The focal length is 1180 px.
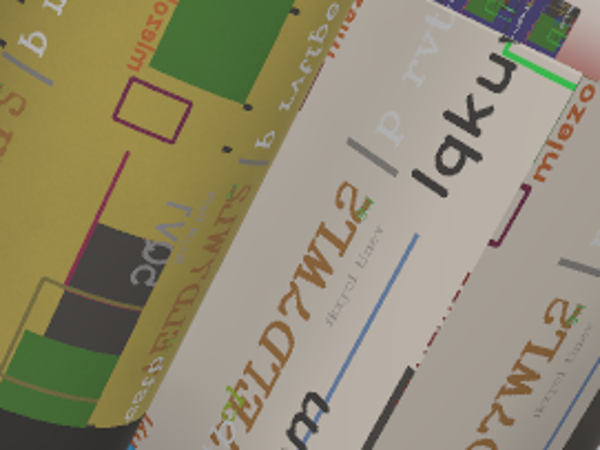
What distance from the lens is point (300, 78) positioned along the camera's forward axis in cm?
25.0

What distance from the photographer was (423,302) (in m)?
0.282

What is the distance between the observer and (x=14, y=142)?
0.234m

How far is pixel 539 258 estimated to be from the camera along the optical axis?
0.934 feet

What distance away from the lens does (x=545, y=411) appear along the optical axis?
0.316m

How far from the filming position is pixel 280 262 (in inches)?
12.61
